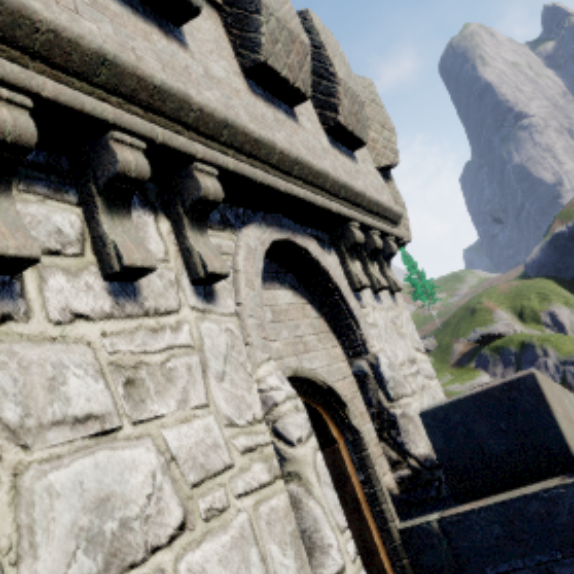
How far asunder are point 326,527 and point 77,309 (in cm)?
243

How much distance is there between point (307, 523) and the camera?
4.89 m

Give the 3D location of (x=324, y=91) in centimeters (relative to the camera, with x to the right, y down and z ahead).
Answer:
(50, -273, 877)

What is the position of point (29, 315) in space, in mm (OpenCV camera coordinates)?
(-1266, 115, 3313)

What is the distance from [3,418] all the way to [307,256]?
16.0 ft

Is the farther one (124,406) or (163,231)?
(163,231)

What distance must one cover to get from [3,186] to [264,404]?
2612 mm

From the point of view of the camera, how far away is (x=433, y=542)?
22.9 feet

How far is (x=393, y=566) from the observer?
7184 millimetres

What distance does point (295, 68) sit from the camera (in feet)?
23.4

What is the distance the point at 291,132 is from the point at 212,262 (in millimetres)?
2853

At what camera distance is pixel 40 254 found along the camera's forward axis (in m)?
3.24

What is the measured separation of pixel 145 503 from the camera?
11.7 feet

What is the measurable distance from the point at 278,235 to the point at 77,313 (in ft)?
10.9

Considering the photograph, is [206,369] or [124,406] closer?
[124,406]

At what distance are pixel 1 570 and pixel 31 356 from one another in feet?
3.02

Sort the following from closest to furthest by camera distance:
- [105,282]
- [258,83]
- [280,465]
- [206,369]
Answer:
[105,282] → [206,369] → [280,465] → [258,83]

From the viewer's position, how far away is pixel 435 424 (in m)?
7.19

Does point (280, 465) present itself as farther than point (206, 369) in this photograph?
Yes

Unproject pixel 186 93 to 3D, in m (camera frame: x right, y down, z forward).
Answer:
(-0.75, -1.46, 4.74)

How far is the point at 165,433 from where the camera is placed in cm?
395

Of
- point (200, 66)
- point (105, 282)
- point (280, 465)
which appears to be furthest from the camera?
point (200, 66)

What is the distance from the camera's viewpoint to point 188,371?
4401mm
